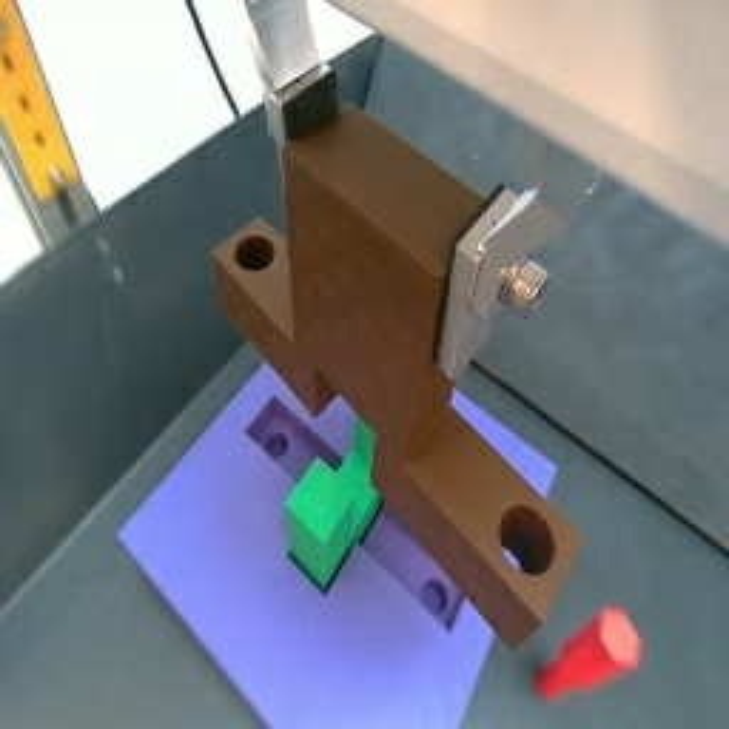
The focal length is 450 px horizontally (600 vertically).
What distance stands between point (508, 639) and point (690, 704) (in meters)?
0.27

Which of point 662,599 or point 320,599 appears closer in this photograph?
point 320,599

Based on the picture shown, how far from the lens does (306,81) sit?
0.434ft

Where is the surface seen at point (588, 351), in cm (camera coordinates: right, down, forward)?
(21.6, -0.9, 41.1)

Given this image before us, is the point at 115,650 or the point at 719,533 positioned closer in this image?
the point at 115,650

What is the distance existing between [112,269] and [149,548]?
0.512 feet

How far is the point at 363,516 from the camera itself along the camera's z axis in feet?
1.02

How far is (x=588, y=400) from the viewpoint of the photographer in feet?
1.35

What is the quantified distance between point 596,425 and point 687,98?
403 mm

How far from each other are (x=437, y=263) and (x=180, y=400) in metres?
0.35

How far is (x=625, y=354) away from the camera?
0.40 meters

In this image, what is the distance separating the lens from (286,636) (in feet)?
0.91

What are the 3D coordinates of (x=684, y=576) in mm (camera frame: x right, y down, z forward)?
(274, 133, 367)

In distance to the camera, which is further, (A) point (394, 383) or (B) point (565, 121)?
(A) point (394, 383)

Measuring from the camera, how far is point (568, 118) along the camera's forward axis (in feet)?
0.22

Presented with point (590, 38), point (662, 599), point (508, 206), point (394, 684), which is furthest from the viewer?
point (662, 599)

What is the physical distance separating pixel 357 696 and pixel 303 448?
0.15 metres

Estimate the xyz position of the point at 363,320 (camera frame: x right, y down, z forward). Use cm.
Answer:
(0.2, -1.0, 14.0)

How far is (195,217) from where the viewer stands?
14.71 inches

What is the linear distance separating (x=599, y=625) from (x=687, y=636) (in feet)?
0.53

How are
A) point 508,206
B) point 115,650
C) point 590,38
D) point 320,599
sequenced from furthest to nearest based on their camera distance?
point 115,650 > point 320,599 > point 508,206 > point 590,38

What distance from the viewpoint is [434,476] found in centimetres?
16.3

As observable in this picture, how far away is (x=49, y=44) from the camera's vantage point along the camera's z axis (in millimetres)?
311
